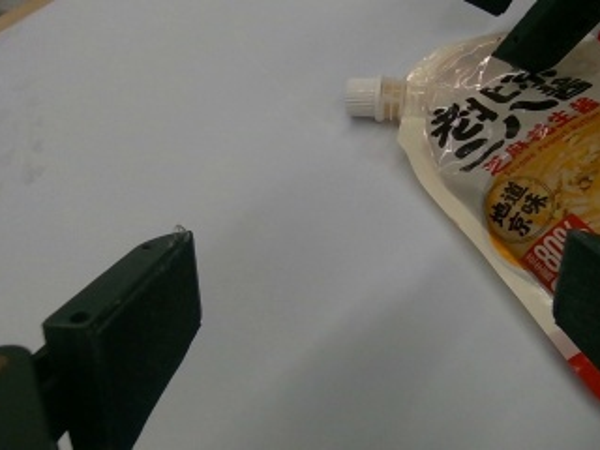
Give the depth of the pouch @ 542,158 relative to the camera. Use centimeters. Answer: about 14 cm
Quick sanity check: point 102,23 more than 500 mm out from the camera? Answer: no
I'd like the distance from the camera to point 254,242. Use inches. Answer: about 7 in
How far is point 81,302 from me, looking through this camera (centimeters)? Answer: about 7 cm
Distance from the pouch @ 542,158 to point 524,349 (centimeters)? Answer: about 7 cm
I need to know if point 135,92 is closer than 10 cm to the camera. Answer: no
